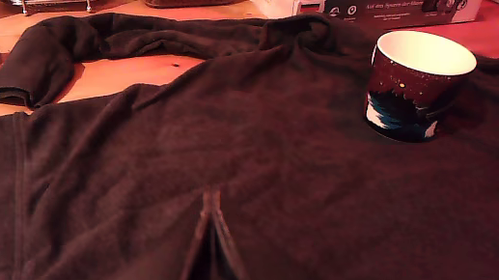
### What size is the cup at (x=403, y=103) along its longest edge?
I'd say 11 cm.

